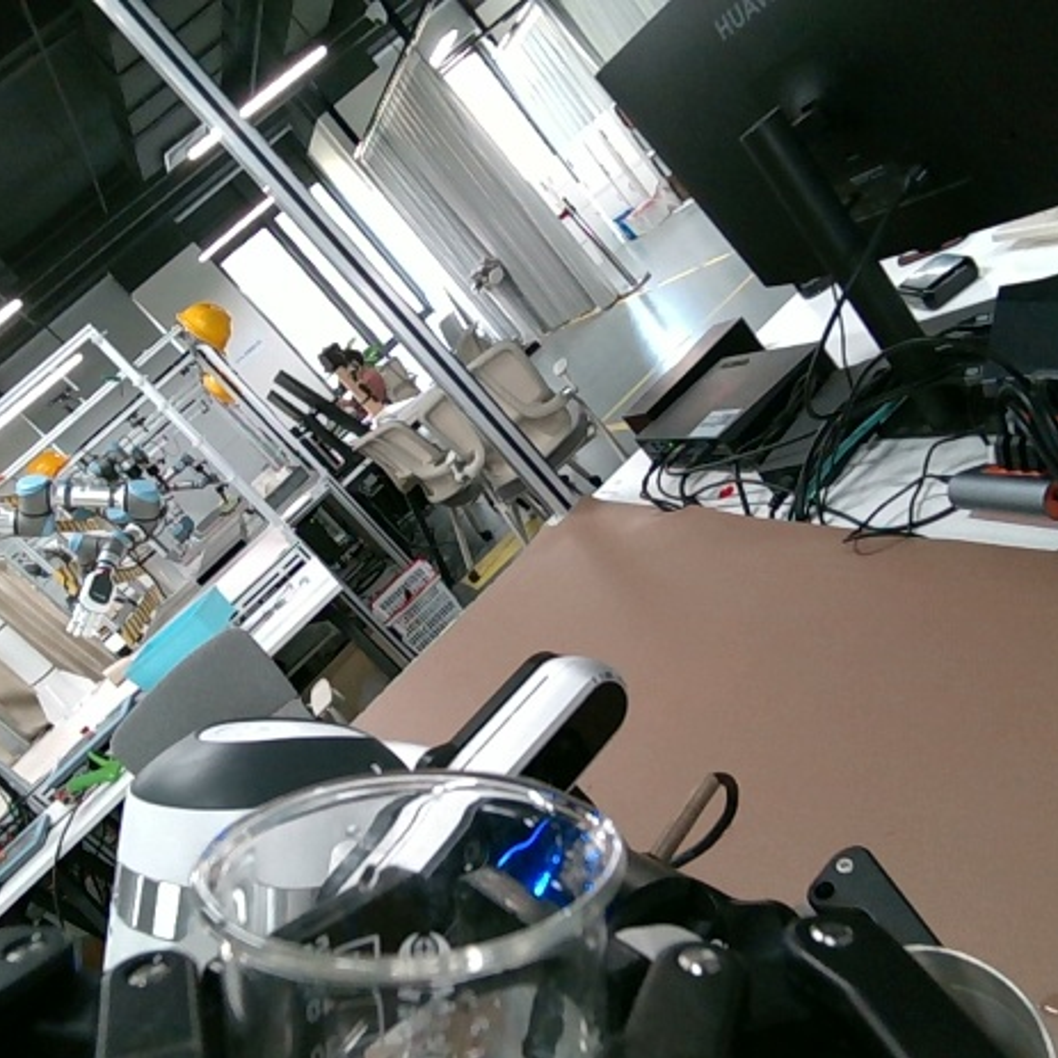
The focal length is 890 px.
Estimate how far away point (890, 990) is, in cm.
9.5
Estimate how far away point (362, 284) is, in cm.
126.6
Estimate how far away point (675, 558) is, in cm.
100.4
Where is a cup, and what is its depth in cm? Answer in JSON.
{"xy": [407, 919], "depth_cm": 13.2}
